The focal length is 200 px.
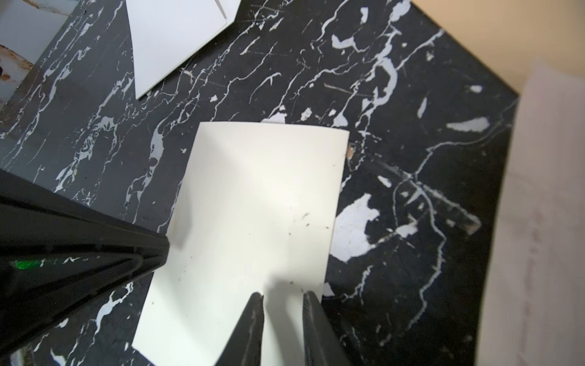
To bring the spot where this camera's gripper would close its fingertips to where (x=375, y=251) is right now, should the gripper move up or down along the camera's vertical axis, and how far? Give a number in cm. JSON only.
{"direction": "up", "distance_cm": 2.3}

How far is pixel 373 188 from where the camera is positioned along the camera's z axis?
0.098m

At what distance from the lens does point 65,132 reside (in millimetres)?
207

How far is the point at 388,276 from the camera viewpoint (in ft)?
0.287

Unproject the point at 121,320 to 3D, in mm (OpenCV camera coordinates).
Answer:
(-104, 80, 130)

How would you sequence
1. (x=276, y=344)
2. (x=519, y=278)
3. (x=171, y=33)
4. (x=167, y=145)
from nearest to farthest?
(x=519, y=278), (x=276, y=344), (x=167, y=145), (x=171, y=33)

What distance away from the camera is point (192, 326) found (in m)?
0.111

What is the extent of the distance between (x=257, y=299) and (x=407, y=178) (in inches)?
3.31

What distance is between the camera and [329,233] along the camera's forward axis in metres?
0.099

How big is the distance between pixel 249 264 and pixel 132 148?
13.5cm

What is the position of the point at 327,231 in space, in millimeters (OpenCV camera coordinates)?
(21, 21, 100)

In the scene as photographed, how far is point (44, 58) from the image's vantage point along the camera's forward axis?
0.895 ft

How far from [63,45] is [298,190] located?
14.48 inches

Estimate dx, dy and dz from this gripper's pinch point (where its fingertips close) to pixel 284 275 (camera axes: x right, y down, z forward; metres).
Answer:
(0.000, -0.009, 0.006)

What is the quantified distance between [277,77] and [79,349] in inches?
8.42

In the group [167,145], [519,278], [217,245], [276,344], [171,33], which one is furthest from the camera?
[171,33]

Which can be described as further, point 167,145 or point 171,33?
point 171,33

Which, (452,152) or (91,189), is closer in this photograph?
(452,152)

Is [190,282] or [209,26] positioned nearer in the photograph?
[190,282]

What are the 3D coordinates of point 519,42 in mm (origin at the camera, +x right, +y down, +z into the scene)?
(105, -59, 91)

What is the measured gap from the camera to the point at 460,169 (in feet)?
0.289

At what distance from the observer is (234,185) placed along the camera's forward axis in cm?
12.4

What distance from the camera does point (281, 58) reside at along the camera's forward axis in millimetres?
136

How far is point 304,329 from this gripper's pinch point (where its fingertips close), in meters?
0.013

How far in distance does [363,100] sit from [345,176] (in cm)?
4.0

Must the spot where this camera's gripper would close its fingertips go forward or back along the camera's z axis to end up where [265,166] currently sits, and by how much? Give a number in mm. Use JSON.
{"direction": "forward", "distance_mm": 25}

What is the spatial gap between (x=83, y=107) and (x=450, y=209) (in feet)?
1.014
